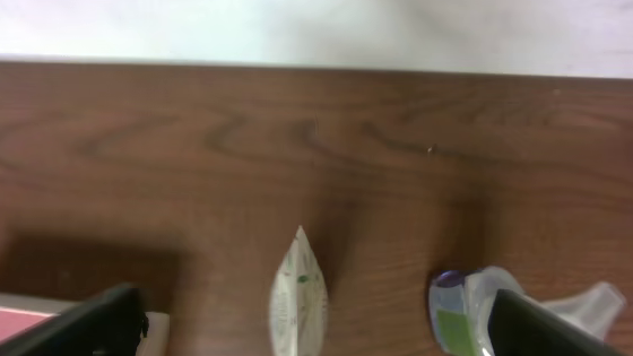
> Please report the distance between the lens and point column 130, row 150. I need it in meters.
0.384 metres
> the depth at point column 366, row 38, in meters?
0.359 metres
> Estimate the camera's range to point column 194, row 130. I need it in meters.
0.392 metres
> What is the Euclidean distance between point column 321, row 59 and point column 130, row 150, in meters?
0.225 metres
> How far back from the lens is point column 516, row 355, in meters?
0.081 metres
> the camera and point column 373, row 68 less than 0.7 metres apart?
yes
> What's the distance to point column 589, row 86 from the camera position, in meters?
0.426 metres
